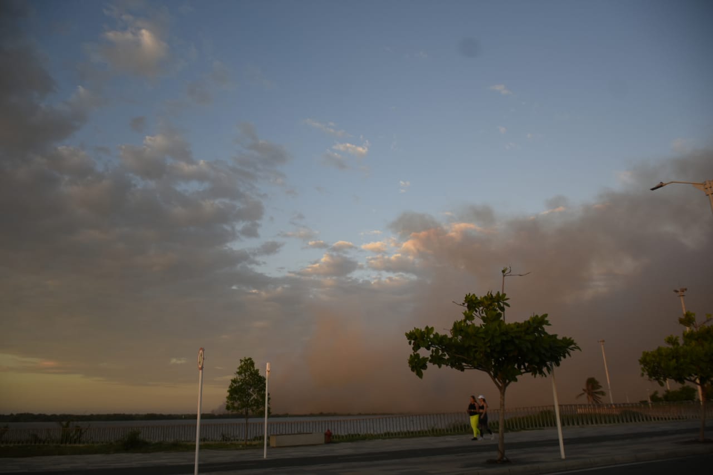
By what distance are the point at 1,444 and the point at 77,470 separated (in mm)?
17521

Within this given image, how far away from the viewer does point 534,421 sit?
35812mm

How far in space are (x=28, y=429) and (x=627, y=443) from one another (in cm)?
3398

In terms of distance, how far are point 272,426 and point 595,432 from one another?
1022 inches

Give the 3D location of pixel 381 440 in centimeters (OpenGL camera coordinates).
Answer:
(154, -1259, -2953)

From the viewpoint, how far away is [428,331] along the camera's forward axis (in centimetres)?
1539

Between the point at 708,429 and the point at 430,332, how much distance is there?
2170 cm

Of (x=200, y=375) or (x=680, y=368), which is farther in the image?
(x=680, y=368)

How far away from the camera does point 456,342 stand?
49.6 ft

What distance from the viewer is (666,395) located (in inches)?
2753

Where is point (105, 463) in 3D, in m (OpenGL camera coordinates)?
(-10.04, -9.03, -18.98)

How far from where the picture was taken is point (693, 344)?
69.1ft

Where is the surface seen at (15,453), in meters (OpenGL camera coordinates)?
(-17.23, -10.92, -24.02)

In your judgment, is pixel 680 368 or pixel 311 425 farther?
pixel 311 425

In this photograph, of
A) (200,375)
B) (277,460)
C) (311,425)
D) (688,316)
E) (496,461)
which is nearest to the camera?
(200,375)

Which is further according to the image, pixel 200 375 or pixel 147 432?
pixel 147 432

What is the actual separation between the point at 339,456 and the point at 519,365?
28.7ft

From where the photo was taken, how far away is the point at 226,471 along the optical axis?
15.4 meters

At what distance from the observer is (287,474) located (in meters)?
14.0

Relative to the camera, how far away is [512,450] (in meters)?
19.0

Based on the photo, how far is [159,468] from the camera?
17094mm

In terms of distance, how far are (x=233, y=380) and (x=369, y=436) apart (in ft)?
31.6

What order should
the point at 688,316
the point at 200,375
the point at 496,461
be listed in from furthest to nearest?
the point at 688,316 > the point at 496,461 > the point at 200,375
